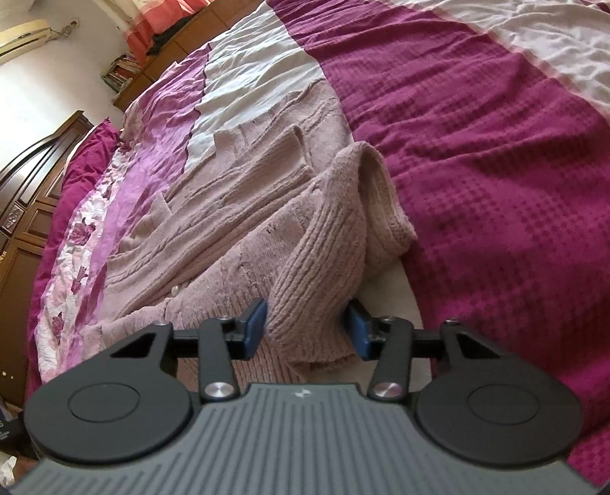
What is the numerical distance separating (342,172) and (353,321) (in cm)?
6.4

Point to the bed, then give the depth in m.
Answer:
(495,152), 0.143 m

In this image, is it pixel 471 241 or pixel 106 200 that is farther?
pixel 106 200

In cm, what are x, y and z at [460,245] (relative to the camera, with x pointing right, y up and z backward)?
(8.3, -0.4, -13.6)

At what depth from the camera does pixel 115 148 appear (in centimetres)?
112.2

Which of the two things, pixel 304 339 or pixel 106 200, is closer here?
pixel 304 339

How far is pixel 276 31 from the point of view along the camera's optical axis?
59.3 cm

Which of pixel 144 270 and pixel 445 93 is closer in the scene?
pixel 445 93

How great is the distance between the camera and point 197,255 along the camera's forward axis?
0.262m

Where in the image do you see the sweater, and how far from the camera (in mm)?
(236, 213), 248 mm

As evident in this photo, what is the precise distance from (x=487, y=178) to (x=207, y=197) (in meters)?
0.273

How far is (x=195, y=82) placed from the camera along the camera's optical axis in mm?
755

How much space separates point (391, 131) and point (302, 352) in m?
0.180

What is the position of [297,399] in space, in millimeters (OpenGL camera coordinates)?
(-2, -34, -54)

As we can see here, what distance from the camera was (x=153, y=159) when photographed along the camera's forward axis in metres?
0.668

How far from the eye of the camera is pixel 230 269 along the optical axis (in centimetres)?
17.1

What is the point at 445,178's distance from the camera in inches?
6.22

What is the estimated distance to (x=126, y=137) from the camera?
112.8cm

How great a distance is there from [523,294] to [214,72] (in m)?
0.876
